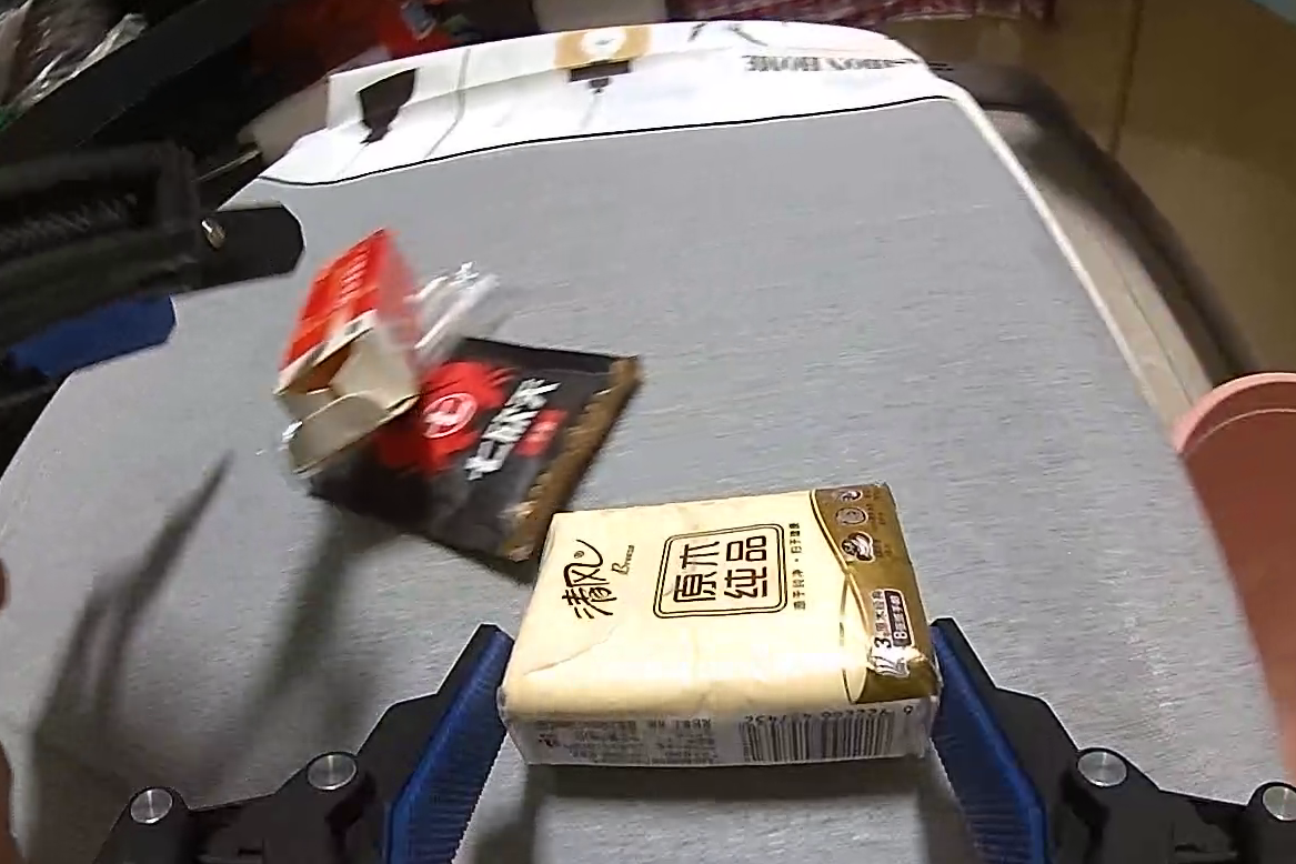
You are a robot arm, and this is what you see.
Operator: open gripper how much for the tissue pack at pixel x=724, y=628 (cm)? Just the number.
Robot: 6.7
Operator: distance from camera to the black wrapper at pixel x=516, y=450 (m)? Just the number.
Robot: 0.175
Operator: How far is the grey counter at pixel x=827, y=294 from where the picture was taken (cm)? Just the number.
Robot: 21.4
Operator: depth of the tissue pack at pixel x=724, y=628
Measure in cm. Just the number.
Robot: 10.7
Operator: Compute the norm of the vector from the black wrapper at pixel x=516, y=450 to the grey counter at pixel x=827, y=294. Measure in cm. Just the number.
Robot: 10.9
